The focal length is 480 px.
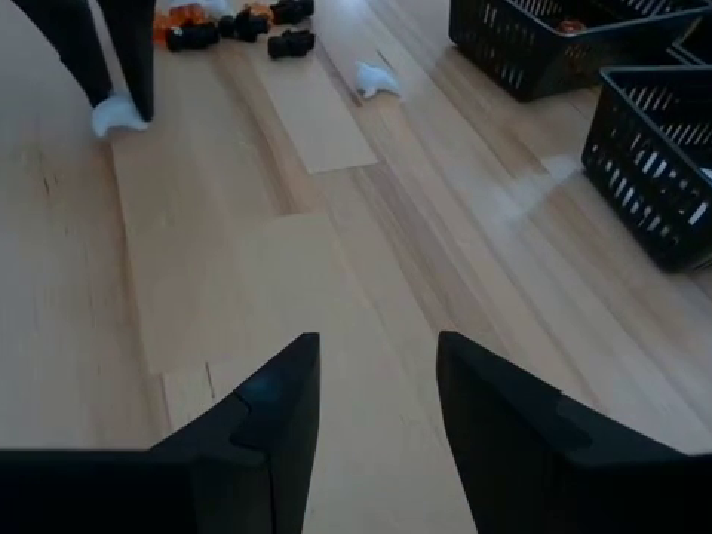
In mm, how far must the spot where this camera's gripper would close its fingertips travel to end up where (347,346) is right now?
85

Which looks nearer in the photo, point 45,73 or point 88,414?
point 88,414

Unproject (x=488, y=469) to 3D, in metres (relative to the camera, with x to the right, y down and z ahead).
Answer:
(0.022, 0.033, 0.079)

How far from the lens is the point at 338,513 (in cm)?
15.4

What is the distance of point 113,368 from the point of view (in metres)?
0.171

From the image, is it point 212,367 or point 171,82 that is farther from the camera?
point 171,82

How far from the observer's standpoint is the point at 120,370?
0.562 ft

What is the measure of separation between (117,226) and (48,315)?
5.0 centimetres

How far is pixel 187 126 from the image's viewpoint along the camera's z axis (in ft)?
0.851

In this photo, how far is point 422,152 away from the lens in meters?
0.277

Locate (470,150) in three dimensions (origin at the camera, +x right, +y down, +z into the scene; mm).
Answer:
(67, -68, 285)

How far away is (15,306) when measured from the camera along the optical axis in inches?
7.05

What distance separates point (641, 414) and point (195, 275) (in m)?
0.190

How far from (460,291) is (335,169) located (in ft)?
0.306

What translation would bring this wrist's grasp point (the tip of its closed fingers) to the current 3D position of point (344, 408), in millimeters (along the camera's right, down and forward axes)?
(-9, 33, 67)

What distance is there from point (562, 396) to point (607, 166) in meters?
0.231

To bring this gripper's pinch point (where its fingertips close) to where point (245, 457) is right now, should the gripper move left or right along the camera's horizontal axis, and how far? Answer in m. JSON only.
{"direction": "left", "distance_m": 0.018}

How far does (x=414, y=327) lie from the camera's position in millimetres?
204

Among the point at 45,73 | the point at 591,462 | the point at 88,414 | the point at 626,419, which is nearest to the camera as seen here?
the point at 591,462

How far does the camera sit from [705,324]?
0.757 feet

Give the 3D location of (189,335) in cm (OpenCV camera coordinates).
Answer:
(-6.5, 2.7, 18.4)

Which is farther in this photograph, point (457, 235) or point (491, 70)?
point (491, 70)

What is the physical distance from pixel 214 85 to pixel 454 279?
18.6cm

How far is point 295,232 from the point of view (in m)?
0.226

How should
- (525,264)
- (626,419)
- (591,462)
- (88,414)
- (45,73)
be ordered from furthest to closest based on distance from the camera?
(45,73)
(525,264)
(626,419)
(88,414)
(591,462)

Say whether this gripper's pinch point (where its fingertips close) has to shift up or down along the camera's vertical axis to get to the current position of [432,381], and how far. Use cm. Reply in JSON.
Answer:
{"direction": "down", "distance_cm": 2.6}

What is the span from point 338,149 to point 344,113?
3.5 centimetres
